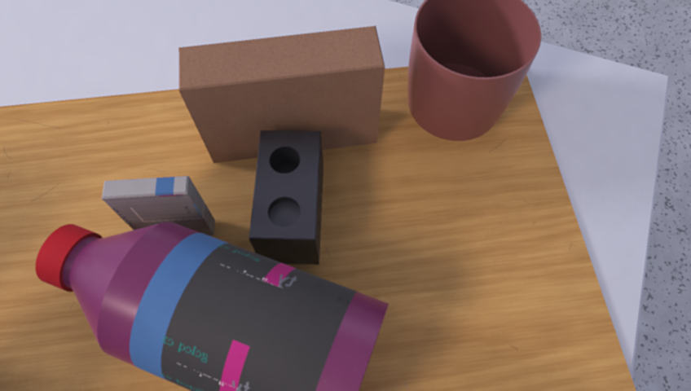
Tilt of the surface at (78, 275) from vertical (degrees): 49°
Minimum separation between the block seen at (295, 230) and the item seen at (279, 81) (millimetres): 6mm
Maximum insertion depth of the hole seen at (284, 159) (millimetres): 18mm
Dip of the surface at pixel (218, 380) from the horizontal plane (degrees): 51°
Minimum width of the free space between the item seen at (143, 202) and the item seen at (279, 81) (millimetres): 37mm
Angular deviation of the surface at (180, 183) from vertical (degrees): 90°
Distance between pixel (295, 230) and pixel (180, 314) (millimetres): 67mm
